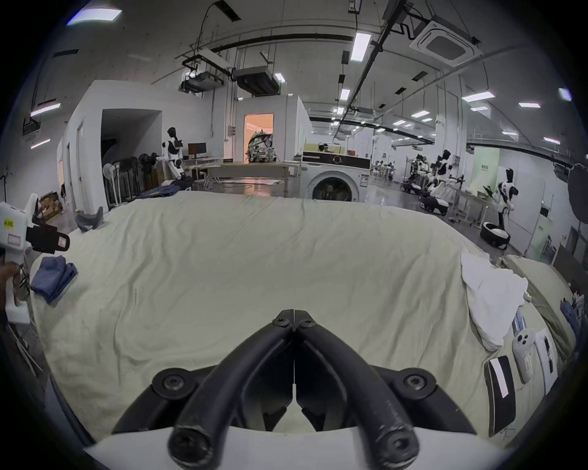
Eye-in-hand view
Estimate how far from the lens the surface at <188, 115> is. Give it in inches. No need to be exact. Approx. 160 in
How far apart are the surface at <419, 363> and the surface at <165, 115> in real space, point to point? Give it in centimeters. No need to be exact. Approx. 602 cm
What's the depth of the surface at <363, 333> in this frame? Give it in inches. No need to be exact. Approx. 9 in
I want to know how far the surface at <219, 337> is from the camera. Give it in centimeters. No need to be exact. Approx. 22 cm
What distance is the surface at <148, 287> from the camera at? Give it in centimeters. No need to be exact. Approx. 27 cm
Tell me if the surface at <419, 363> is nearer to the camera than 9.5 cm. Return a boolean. False
